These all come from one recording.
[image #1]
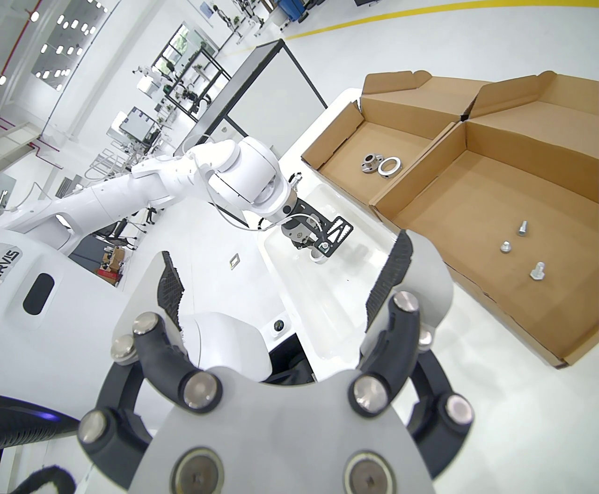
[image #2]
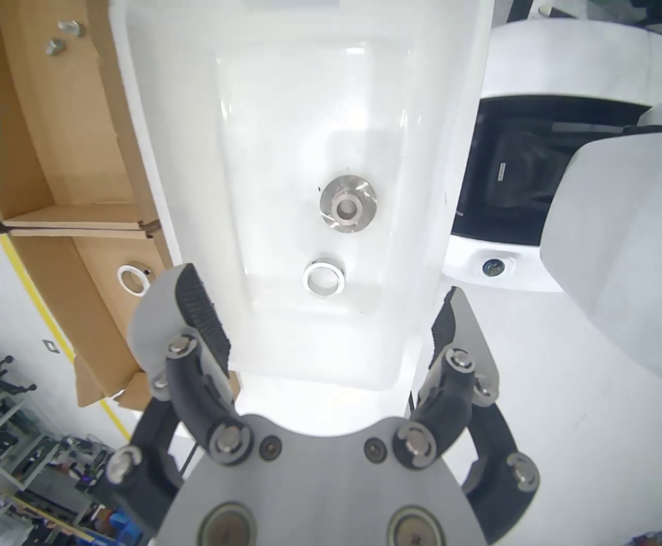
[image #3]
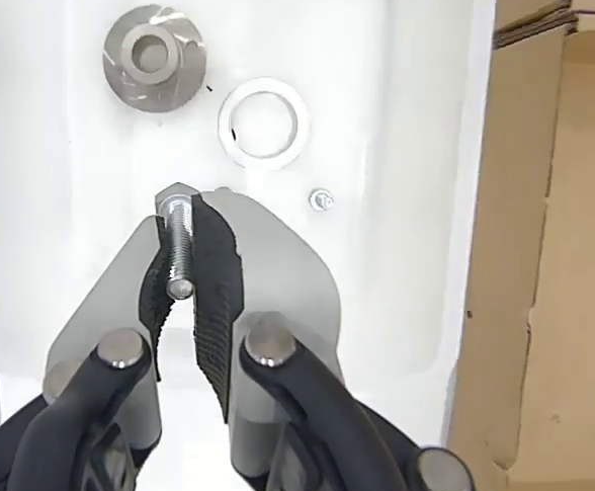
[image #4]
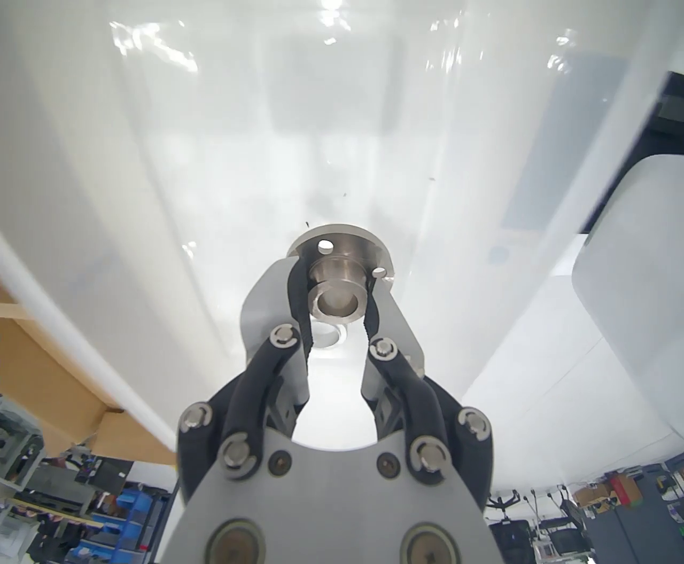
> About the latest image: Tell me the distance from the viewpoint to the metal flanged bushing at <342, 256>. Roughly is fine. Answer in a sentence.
The z-distance from the camera to the metal flanged bushing at <342, 256> is 13cm.
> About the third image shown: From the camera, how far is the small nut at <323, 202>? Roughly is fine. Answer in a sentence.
Looking through the camera, the small nut at <323, 202> is about 28cm away.
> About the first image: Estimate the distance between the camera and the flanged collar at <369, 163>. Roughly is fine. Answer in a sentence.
The camera is separated from the flanged collar at <369, 163> by 53cm.
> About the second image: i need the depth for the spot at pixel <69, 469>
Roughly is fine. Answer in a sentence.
In camera coordinates, the spot at pixel <69, 469> has a depth of 268cm.
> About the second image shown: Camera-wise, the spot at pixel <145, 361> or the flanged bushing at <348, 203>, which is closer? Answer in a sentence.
Out of the spot at pixel <145, 361> and the flanged bushing at <348, 203>, closest to the camera is the spot at pixel <145, 361>.
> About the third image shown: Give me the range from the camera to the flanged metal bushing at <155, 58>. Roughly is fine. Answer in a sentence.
The camera is separated from the flanged metal bushing at <155, 58> by 24cm.
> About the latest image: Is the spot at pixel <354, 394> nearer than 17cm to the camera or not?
Nope.
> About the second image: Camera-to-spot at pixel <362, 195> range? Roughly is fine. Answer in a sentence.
Relative to the camera, the spot at pixel <362, 195> sits at a depth of 23cm.
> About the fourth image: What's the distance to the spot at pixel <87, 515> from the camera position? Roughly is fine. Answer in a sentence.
Measured from the camera, the spot at pixel <87, 515> is 260cm away.
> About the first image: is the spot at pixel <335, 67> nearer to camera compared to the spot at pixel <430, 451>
Nope.
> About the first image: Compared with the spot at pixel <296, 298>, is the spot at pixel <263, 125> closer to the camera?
Nope.
